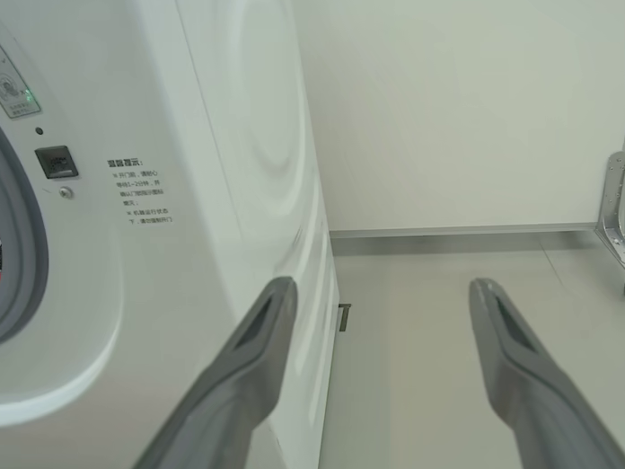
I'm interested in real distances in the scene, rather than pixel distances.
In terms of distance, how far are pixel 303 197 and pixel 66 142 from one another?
12.36 inches

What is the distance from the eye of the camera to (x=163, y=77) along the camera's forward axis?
0.835ft

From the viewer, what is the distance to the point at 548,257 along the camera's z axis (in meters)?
0.88

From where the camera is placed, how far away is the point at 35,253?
33.9cm

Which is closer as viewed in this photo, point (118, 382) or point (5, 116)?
point (5, 116)

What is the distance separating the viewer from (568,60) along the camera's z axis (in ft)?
2.29

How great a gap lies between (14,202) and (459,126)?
26.97 inches

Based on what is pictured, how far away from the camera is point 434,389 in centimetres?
63.8

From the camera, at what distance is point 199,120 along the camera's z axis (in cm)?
29.2

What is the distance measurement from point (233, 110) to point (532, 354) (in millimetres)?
315

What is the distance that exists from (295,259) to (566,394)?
45.0cm

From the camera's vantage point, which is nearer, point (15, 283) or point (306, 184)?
point (15, 283)

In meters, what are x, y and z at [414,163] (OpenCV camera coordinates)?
(0.197, -0.135, 0.838)

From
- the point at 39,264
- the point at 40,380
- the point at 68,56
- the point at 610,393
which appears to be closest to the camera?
the point at 68,56

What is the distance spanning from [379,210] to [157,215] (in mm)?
656

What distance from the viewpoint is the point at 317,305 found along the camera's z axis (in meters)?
0.62

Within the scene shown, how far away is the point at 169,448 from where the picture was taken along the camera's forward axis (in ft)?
0.21

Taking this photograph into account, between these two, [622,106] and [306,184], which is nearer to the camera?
[306,184]

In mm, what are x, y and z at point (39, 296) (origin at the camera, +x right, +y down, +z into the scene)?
(-211, 48, 364)

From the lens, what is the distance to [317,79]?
782 millimetres

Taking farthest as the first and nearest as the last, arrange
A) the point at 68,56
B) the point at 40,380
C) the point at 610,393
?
1. the point at 610,393
2. the point at 40,380
3. the point at 68,56

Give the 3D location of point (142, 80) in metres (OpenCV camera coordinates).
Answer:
(-0.091, -0.083, 0.253)

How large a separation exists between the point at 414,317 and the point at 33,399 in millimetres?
569
